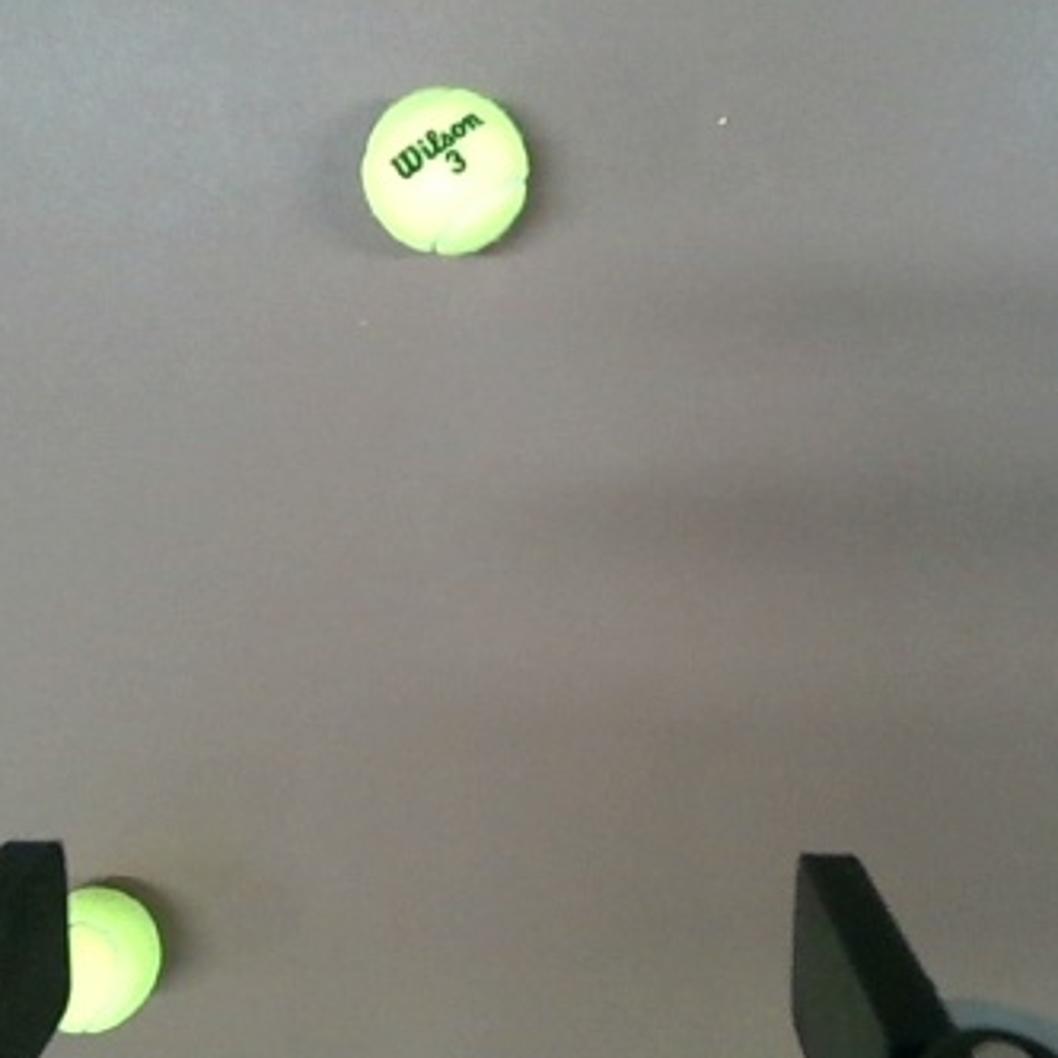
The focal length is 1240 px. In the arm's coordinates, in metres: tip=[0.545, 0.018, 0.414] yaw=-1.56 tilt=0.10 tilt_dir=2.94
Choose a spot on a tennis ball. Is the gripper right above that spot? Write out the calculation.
Tennis ball: pixel (447, 157)
Spot straight below the gripper: (507, 423)
Gap right in the image: about -0.020 m
Gap up in the image: about 0.117 m
Image right, in the arm's axes = (cos(yaw), sin(yaw)) = (cos(-1.56), sin(-1.56)) = (0.011, -1.000)
Image up, in the arm's axes = (-sin(yaw), cos(yaw)) = (1.000, 0.011)
Move = gap right * image right + gap up * image up = -0.020 * (0.011, -1.000) + 0.117 * (1.000, 0.011) = (0.117, 0.021) m
Target = tip + move = (0.545, 0.018) + (0.117, 0.021) = (0.662, 0.039) m
Distance to move = sqrt(0.117^2 + 0.021^2) = 0.119 m
Lined up (within 0.02 m)? 0.119 >= 0.02, so no
